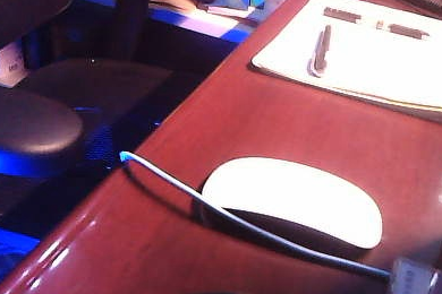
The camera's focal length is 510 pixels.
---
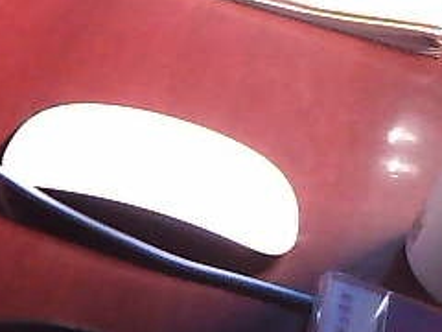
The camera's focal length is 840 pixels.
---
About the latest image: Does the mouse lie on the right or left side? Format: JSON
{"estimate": "left"}
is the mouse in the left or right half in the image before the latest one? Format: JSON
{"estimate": "right"}
